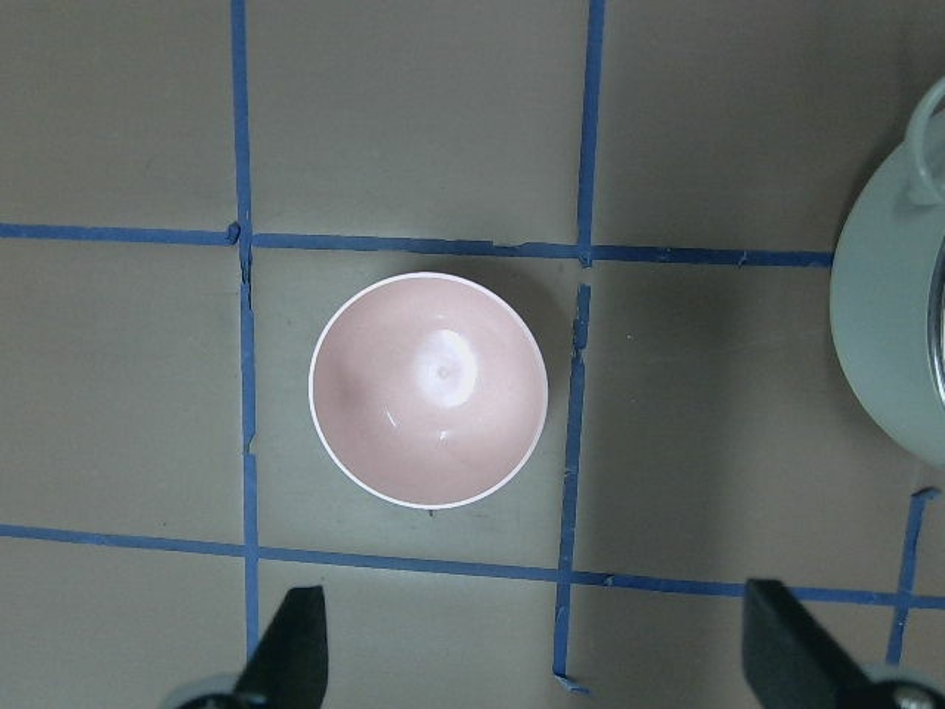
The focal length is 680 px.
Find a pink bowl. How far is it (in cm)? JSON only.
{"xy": [428, 380], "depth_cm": 48.1}
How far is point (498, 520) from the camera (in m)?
0.505
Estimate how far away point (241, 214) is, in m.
0.483
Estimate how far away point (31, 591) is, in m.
0.553
